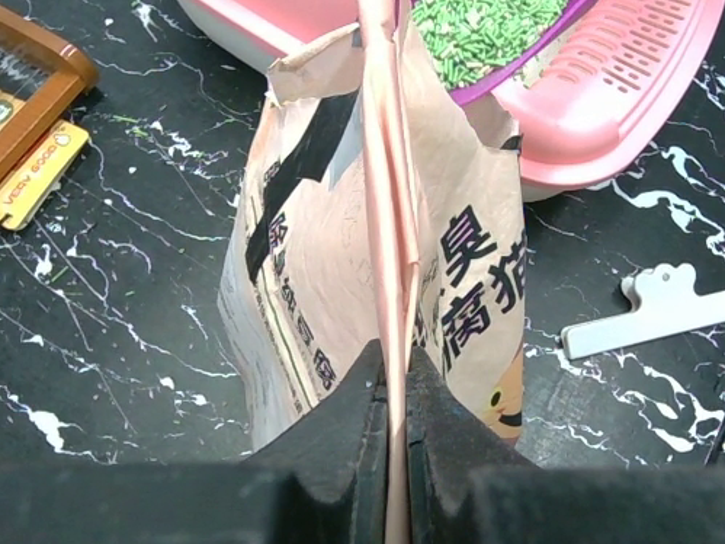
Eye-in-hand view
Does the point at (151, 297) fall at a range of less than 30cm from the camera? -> No.
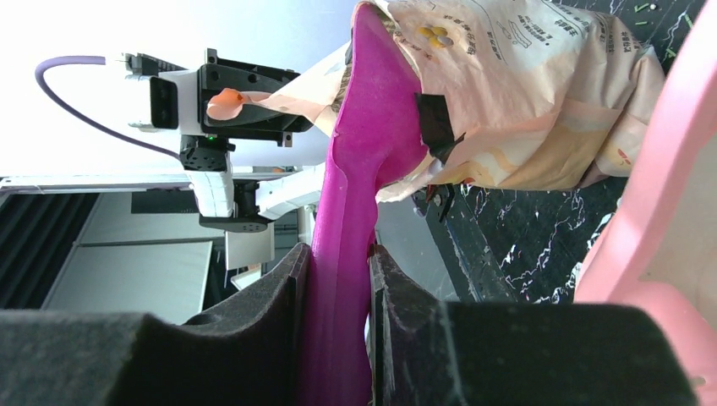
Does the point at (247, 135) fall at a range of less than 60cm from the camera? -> Yes.
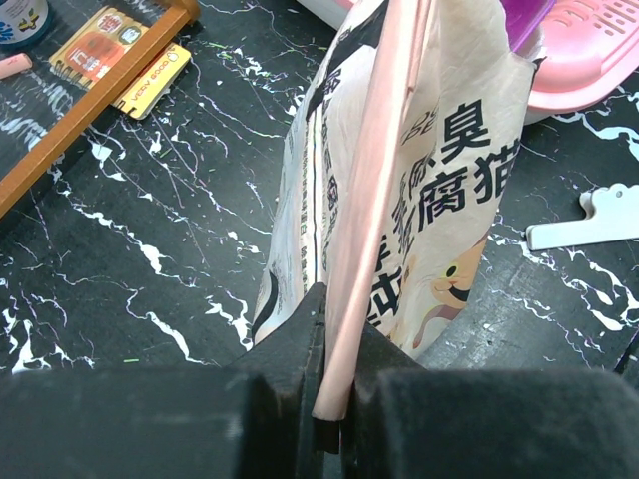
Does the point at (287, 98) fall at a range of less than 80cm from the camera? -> Yes.
